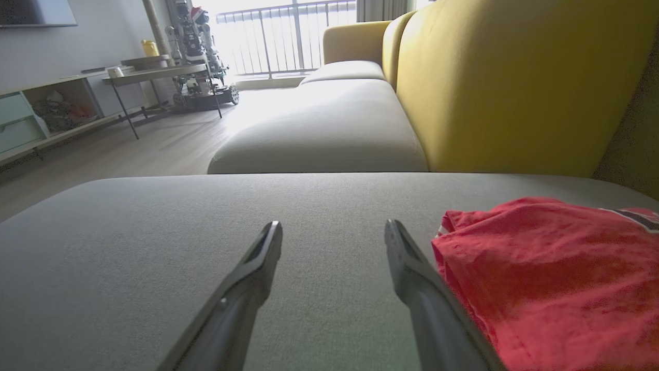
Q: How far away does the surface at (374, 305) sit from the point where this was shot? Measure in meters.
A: around 0.217 m
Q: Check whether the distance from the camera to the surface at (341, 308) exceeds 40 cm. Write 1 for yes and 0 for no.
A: 0
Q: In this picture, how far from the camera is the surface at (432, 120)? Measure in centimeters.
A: around 63.3 cm
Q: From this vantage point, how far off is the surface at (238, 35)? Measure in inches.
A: around 144.8 in
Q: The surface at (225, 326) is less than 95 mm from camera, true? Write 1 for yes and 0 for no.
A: 1
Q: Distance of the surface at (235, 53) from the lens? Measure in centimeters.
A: around 379.6 cm
